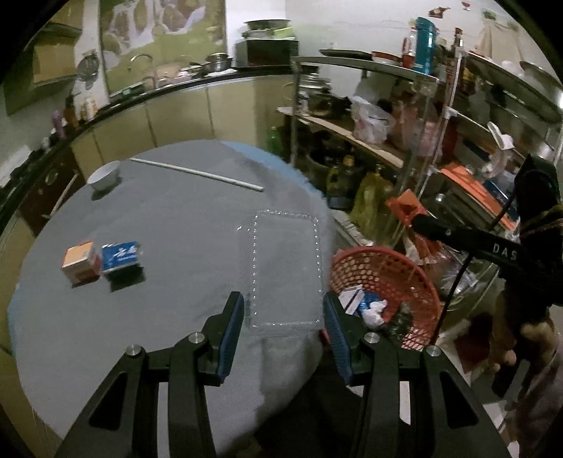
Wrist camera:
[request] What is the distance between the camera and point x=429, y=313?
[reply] approximately 12.5 inches
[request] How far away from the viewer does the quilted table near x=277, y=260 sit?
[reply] not found
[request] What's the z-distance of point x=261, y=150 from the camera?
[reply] approximately 22.5 inches
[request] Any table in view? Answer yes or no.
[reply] yes
